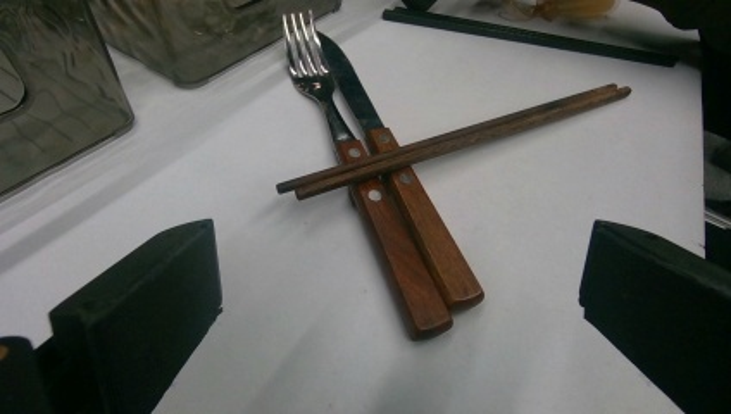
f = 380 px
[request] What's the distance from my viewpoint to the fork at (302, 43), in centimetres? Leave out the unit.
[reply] 22.8
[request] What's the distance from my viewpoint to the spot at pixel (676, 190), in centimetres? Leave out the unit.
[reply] 20.7
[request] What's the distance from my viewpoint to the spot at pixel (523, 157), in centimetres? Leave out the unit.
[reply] 20.7
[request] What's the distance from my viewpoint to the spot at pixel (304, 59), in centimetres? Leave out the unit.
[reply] 22.6
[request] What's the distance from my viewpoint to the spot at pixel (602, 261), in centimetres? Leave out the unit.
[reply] 7.7
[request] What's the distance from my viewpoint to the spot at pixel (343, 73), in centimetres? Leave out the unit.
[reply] 22.4
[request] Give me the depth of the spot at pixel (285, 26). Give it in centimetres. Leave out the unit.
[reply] 22.8
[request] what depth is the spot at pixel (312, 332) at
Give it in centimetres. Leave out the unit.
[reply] 13.4
